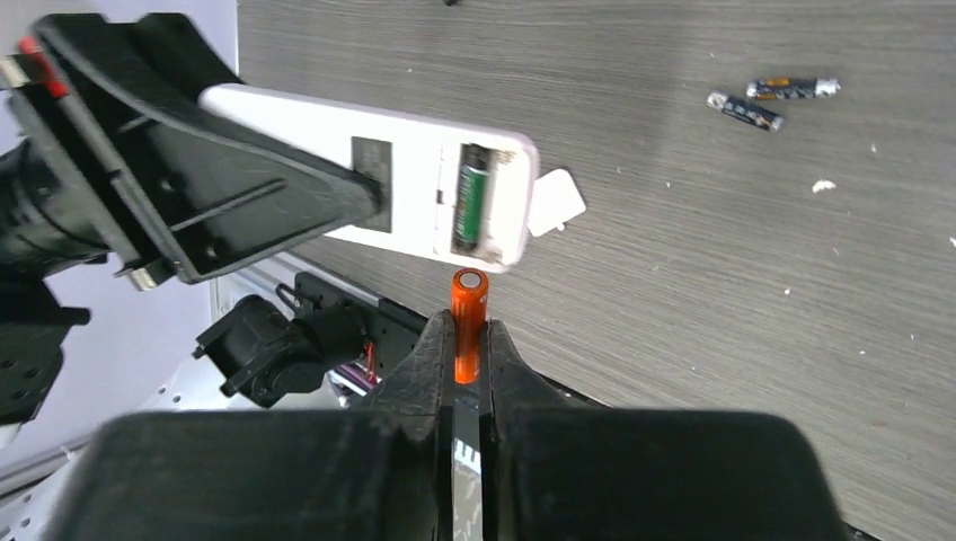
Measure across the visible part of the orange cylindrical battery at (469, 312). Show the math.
True size ≈ 3.2 cm
Edge pixels: (469, 268), (469, 382)
Size in the image = 382 − 268 = 114 px
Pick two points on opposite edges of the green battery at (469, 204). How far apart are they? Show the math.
True size ≈ 4.1 cm
Edge pixels: (464, 250), (477, 145)
Size in the image = √((477 − 464)² + (250 − 145)²) = 106 px
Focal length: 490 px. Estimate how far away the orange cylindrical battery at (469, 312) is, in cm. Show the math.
Depth = focal length × true size / size in the image = 490 × 3.2 / 114 = 13.8 cm
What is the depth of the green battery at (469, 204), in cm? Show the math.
Depth = focal length × true size / size in the image = 490 × 4.1 / 106 = 19.0 cm
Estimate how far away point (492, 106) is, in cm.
37.8
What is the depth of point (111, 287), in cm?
60.6
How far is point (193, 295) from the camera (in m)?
0.703
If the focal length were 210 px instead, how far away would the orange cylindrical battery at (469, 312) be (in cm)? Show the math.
Depth = focal length × true size / size in the image = 210 × 3.2 / 114 = 5.9 cm
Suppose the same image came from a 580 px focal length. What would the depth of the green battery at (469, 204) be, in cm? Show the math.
Depth = focal length × true size / size in the image = 580 × 4.1 / 106 = 22.4 cm
